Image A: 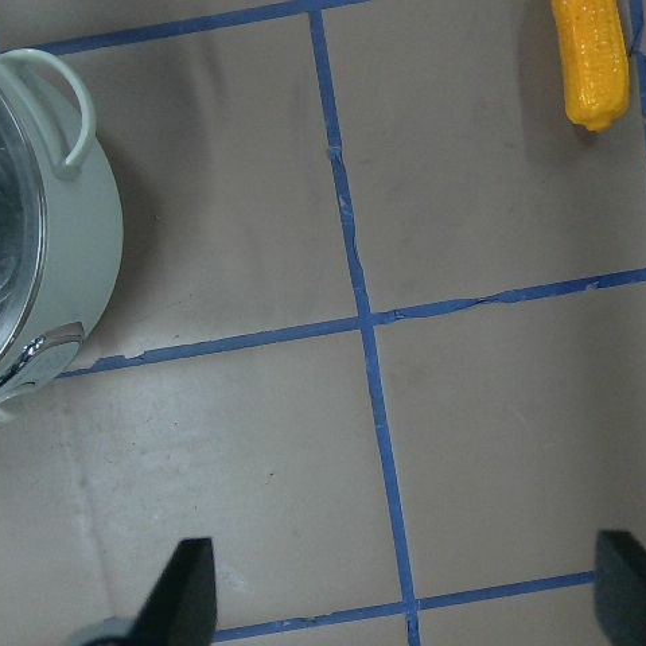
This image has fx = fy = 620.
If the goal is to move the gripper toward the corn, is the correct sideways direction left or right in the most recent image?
right
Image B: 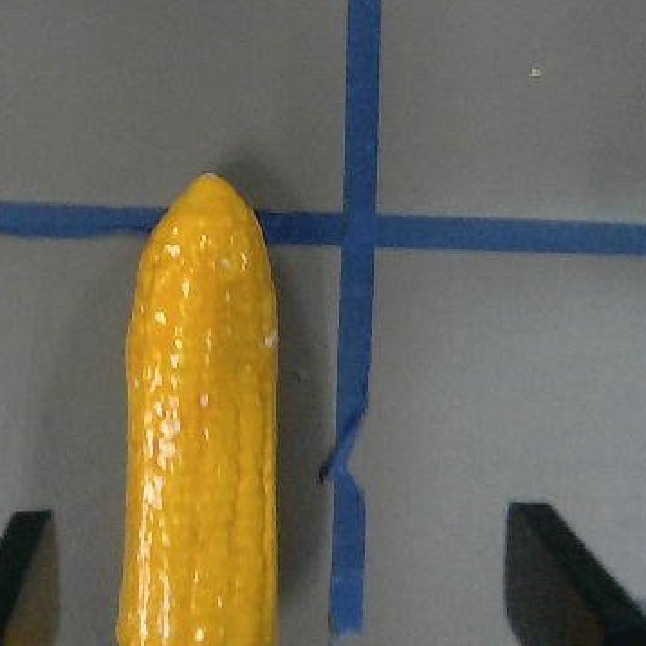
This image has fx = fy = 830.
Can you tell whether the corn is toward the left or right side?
left
